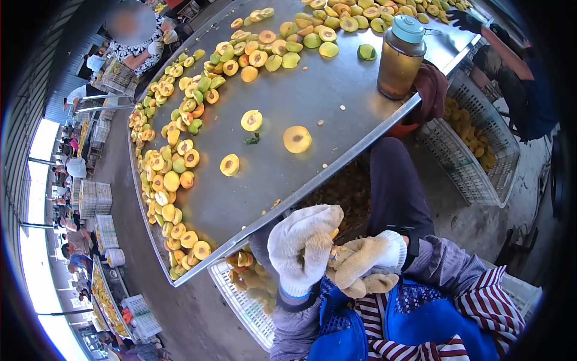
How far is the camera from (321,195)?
2.481 feet

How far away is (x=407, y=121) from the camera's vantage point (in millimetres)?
613

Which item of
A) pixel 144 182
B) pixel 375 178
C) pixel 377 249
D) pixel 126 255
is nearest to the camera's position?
pixel 377 249

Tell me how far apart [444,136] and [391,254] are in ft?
2.13

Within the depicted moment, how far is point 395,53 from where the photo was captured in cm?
24.9

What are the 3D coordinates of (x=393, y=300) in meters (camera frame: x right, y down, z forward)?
(0.152, 0.168, 0.181)

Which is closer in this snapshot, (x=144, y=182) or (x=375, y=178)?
(x=375, y=178)

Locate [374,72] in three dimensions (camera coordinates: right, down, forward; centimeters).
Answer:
(27.1, -32.0, 43.6)

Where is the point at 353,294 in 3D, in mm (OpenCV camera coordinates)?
(82, 136, 176)

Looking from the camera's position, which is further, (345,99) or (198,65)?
(198,65)

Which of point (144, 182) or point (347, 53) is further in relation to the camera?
point (144, 182)

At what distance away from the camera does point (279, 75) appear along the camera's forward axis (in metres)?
0.54

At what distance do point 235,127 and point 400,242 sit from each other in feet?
1.80

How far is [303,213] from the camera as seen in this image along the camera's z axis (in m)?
0.20

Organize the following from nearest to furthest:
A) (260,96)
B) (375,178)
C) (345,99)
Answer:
(375,178)
(345,99)
(260,96)

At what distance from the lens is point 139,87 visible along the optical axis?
2.771 feet

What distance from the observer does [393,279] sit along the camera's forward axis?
17.8 centimetres

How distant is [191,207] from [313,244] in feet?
1.96

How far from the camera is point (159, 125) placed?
748 mm

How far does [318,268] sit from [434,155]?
877 millimetres

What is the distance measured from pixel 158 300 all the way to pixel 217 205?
1764 mm

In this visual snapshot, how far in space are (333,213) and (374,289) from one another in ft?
0.39

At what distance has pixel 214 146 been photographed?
601 millimetres
